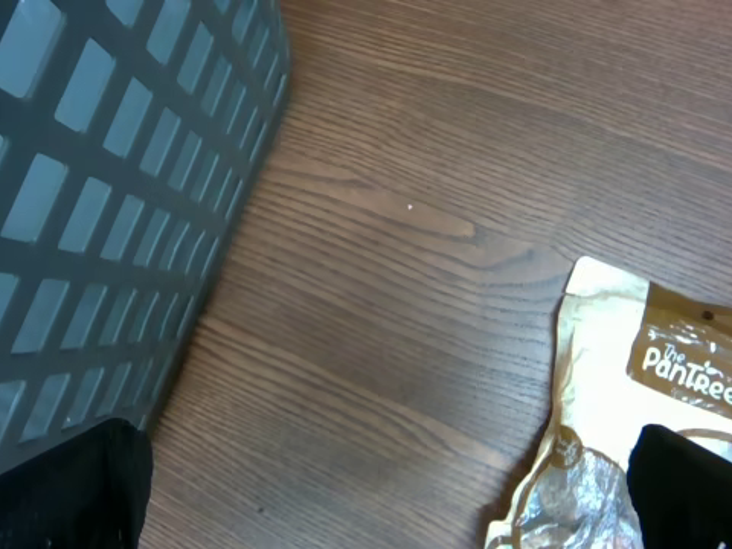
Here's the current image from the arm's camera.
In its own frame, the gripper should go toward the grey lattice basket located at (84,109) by 8.9 cm left and 5.2 cm up.
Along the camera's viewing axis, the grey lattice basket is 15.0 cm out.
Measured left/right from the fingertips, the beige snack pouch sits 16.6 cm right.
